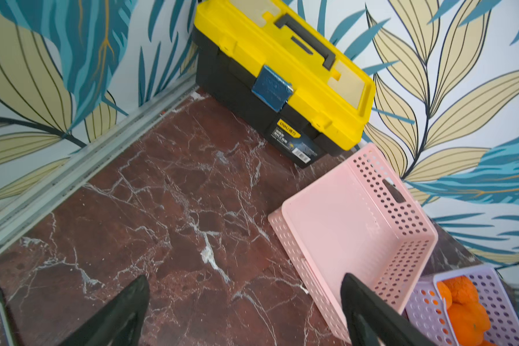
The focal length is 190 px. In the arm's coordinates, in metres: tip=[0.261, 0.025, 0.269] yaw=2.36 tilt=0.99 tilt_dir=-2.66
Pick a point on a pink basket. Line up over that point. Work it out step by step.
Pink basket: pixel (344, 227)
Going straight down, the gripper lands at: (178, 276)
Offset right in the image ≈ 0.361 m
Offset up in the image ≈ 0.093 m
Image right, in the arm's axes = (cos(yaw), sin(yaw)) = (cos(2.36), sin(2.36)) = (-0.710, 0.704)
Image up, in the arm's axes = (-sin(yaw), cos(yaw)) = (-0.704, -0.710)
Move = offset right × image right + offset up × image up = 0.361 × (-0.710, 0.704) + 0.093 × (-0.704, -0.710) = (-0.322, 0.188) m
Goal = tip + move = (0.261, 0.025) + (-0.322, 0.188) = (-0.061, 0.213) m
Length of the move = √((-0.322)² + 0.188²) = 0.373 m
Lined up before moving (within 0.02 m)? 0.373 ≥ 0.02, so no
